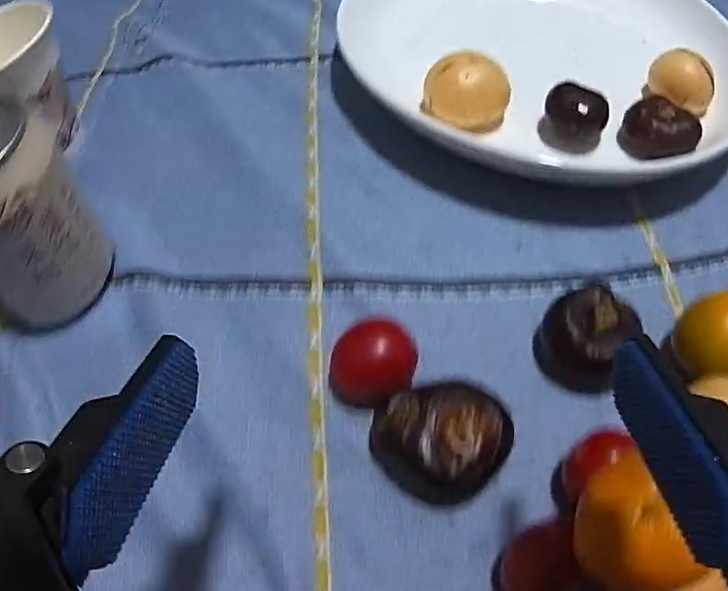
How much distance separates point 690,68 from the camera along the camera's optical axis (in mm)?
251

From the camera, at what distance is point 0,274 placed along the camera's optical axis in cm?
19.6

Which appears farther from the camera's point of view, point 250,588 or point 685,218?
point 685,218

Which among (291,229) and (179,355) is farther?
(291,229)

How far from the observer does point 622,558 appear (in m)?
0.124

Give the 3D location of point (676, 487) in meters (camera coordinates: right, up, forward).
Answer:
(0.053, -0.036, 0.083)

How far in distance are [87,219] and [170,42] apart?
0.190 m

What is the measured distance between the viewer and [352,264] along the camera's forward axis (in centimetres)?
24.3

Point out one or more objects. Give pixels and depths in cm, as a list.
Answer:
- can (19,222): 18.2 cm
- orange (630,541): 12.4 cm
- table (229,158): 28.1 cm
- red tomato (373,361): 19.5 cm
- dark brown fruit (441,441): 18.0 cm
- paper cup (1,58): 22.5 cm

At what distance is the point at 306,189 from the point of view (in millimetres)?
267

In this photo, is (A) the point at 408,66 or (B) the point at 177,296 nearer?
(B) the point at 177,296

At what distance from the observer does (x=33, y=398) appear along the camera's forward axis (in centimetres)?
21.4

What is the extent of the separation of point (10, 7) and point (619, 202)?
1.148 ft

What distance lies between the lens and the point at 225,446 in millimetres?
204

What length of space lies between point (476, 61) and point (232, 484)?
219 millimetres

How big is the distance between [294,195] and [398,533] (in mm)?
161

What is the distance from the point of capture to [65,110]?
0.270 meters

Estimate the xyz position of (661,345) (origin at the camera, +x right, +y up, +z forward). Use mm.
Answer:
(124, -26, 213)
